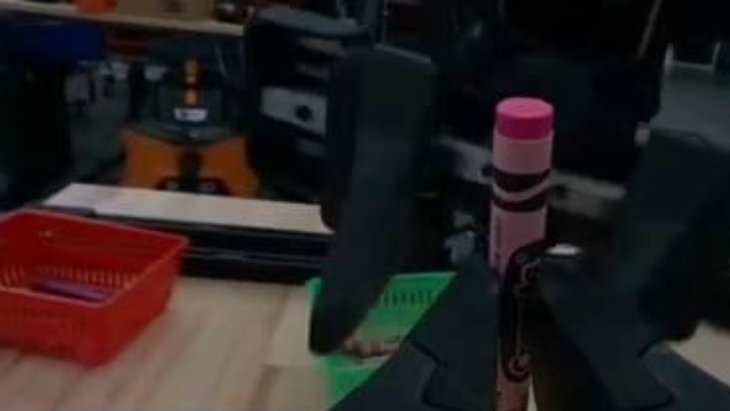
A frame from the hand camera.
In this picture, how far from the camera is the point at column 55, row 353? 48.9 cm.
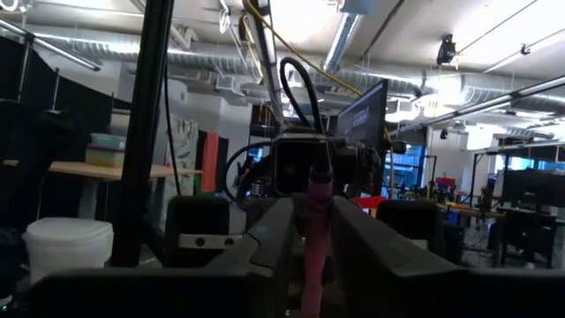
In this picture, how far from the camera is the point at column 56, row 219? 189.6 cm.
